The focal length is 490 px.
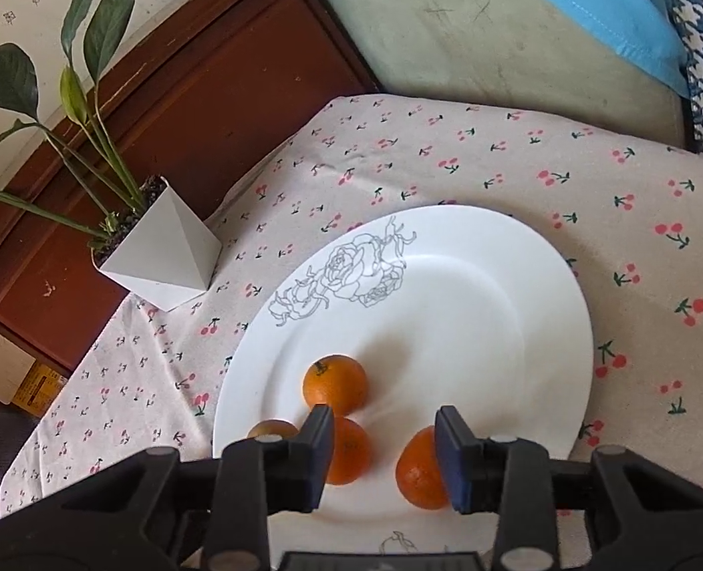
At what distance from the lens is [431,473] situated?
172mm

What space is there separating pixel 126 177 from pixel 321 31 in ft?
0.806

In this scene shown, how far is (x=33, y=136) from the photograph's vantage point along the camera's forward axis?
0.669 meters

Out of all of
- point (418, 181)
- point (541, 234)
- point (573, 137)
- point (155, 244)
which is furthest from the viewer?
point (155, 244)

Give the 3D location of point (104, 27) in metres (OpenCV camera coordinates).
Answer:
(-0.206, -0.213, 0.334)

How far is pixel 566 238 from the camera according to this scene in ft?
0.760

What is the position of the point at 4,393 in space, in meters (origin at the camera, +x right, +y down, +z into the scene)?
(-0.465, 0.138, 0.534)

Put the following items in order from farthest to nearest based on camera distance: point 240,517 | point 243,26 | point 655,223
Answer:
point 243,26, point 655,223, point 240,517

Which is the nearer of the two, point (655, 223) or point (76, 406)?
point (655, 223)

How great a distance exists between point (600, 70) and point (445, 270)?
17.1cm

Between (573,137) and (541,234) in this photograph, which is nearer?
(541,234)

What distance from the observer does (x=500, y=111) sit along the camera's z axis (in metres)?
0.323

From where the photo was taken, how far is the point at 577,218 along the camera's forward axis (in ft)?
0.770

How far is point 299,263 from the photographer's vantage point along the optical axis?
35.4cm

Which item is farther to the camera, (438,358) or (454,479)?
(438,358)

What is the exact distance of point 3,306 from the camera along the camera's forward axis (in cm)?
39.8

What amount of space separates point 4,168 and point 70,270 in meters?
0.435

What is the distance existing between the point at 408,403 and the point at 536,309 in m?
0.073

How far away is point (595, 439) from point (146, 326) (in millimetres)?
390

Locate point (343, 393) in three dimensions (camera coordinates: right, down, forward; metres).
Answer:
(-0.004, 0.050, 0.227)

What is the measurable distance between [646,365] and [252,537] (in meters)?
0.175

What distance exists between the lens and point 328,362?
9.26 inches

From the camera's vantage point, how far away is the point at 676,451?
14.9 cm
